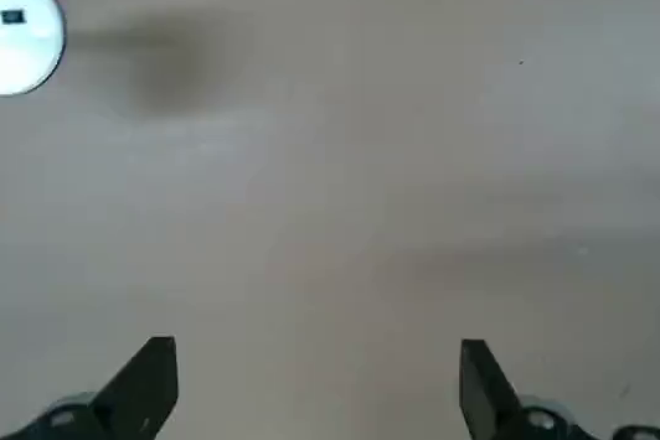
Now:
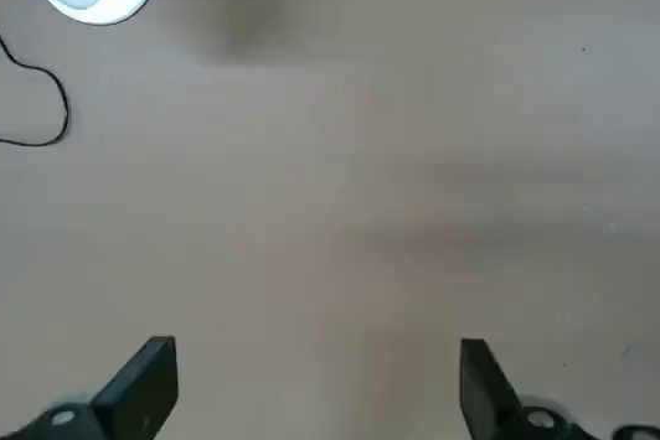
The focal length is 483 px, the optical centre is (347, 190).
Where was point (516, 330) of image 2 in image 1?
hidden
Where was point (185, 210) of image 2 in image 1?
[115, 280]
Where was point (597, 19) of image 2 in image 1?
[535, 31]
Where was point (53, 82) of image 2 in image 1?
out of view
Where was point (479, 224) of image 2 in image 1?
[437, 267]
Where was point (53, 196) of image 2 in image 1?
out of view
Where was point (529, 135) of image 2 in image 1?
[478, 164]
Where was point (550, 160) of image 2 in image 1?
[506, 188]
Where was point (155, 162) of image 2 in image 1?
[79, 233]
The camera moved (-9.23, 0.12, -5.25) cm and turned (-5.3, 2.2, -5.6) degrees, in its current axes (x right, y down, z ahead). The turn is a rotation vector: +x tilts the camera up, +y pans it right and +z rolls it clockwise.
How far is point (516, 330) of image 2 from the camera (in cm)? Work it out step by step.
Match in image 1: hidden, so can't triangulate
Depth by eye: about 63.0 cm
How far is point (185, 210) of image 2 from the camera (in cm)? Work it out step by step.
Match in image 1: (115, 280)
Lens distortion: small
Corrected for the turn = (115, 280) rotated by (5.3, -2.2, 5.6) degrees = (89, 212)
Shift in x = 89 - 185 = -96 px
Pixels from centre = 89 - 347 = -258 px
Depth = (focal length * move right - pixels from centre * move ahead) / shift = (483 * (-9.23) - (-258) * (-5.25)) / (-96) = (-4458.09 - 1354.5) / (-96) = -5812.59 / (-96) = 60.5 cm
